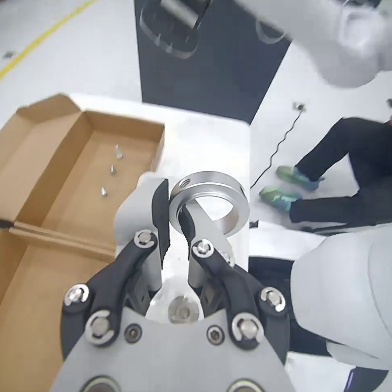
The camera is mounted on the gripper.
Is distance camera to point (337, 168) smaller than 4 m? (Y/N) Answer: Y
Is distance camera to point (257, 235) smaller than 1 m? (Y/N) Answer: Y
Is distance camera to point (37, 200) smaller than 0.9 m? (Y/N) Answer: Y
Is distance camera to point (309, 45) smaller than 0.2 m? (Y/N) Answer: N
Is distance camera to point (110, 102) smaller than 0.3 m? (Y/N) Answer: N
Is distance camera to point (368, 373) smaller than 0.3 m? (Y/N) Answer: N
